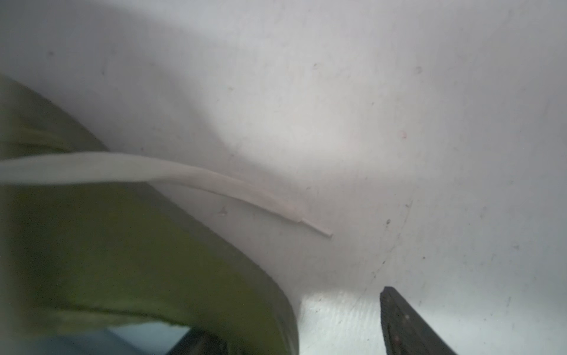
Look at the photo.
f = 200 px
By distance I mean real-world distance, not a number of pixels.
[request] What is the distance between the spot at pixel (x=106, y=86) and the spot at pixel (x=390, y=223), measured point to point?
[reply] 172 mm
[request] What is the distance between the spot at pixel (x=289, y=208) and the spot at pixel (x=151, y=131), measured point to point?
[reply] 86 mm
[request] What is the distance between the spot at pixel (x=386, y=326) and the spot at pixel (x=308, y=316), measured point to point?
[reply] 47 mm
